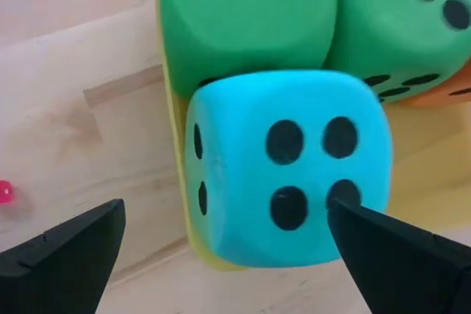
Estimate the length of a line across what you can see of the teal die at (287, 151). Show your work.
Actual size ≈ 7.7 cm
Endpoints: (283, 71), (295, 265)
Apparent size = √((295 - 283)² + (265 - 71)²) = 194 px
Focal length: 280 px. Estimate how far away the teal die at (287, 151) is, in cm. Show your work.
Depth = focal length × actual size / apparent size = 280 × 7.7 / 194 = 11.1 cm
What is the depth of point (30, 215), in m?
0.177
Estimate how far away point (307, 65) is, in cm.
13.0
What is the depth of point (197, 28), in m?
0.116
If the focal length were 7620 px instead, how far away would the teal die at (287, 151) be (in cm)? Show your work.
Depth = focal length × actual size / apparent size = 7620 × 7.7 / 194 = 302.4 cm
